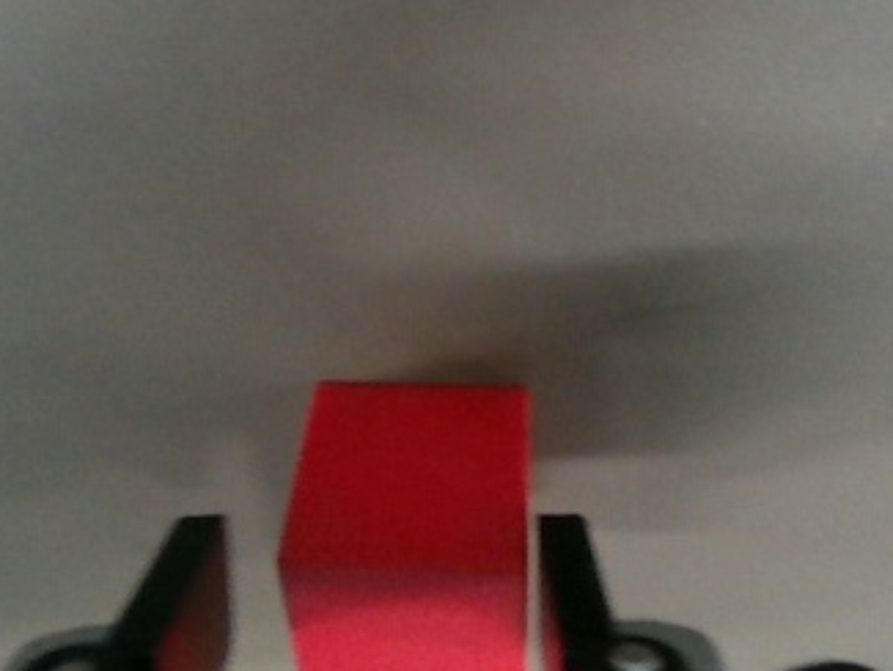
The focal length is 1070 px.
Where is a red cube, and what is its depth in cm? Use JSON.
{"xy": [408, 532], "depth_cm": 14.0}
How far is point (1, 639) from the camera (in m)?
0.22
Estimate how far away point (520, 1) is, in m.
0.13
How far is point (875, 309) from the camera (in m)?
0.16
